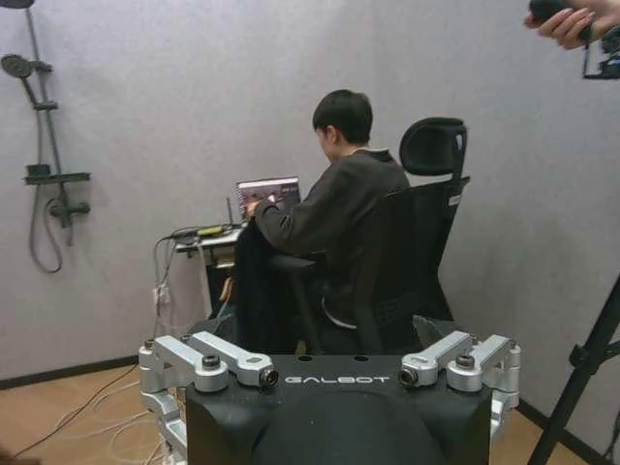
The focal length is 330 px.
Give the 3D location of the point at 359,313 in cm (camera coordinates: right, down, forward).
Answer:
(16.7, 26.3, 107.0)

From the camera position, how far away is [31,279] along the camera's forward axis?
63.33 inches

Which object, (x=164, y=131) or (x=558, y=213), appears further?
(x=164, y=131)

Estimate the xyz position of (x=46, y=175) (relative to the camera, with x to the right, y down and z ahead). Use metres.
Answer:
(-1.201, -0.255, 1.513)

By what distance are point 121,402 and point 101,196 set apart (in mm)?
986

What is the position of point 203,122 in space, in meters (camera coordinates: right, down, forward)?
(-0.537, -0.563, 1.717)

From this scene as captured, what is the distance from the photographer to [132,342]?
175.9 centimetres

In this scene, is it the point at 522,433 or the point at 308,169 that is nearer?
the point at 522,433

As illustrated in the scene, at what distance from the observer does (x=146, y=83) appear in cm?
163.1

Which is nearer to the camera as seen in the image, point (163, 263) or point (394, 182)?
point (394, 182)

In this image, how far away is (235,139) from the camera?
176.7 cm

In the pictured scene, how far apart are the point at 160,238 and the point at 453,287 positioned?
1.45 meters

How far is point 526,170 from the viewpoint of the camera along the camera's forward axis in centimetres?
106.7

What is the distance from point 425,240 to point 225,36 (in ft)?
4.77

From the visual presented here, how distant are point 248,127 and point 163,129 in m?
0.43

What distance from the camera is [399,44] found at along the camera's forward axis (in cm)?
164.0

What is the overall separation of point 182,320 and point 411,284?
50.13 inches

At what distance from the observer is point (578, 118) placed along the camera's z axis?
90.0 cm

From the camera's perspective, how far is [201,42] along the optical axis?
1.67 metres

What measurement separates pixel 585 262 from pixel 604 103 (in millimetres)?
424

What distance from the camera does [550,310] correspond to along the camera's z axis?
41.23 inches
